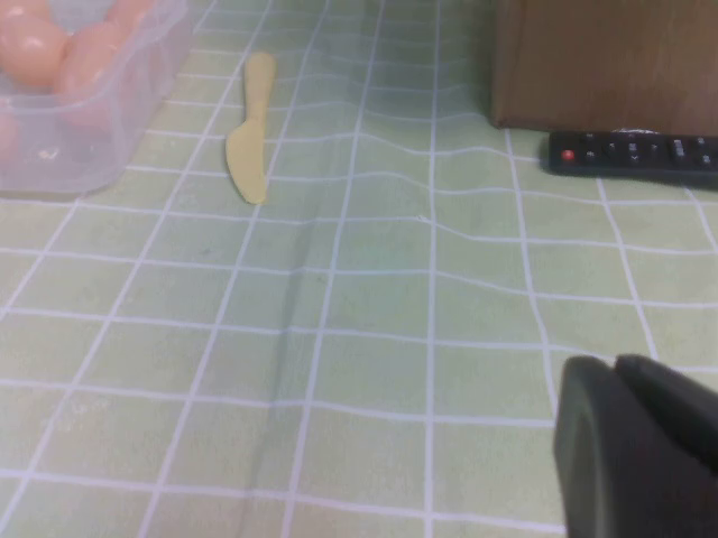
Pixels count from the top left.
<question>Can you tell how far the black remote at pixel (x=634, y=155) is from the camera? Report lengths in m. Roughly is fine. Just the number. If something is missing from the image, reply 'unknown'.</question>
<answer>0.39</answer>
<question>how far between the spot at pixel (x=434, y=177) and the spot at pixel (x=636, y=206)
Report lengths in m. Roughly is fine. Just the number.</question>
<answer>0.11</answer>
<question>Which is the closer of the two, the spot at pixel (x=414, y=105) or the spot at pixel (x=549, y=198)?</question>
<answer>spot at pixel (x=549, y=198)</answer>
